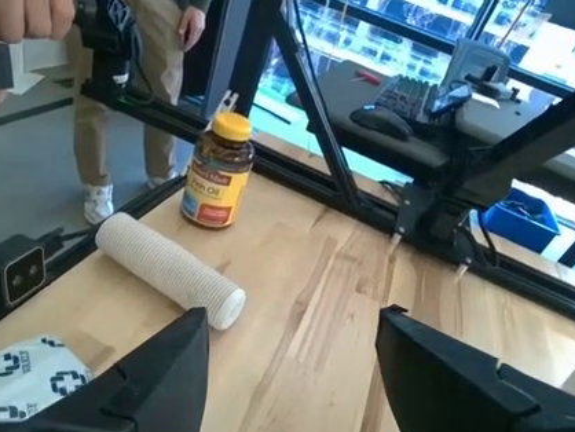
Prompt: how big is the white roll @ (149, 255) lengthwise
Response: Around 16.8 cm.

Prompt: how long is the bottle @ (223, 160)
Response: Around 14.1 cm.

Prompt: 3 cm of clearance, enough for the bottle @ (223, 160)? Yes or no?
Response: No.

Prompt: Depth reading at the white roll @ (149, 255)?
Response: Around 43.7 cm.

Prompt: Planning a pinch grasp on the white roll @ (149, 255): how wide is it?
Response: Around 4.8 cm.

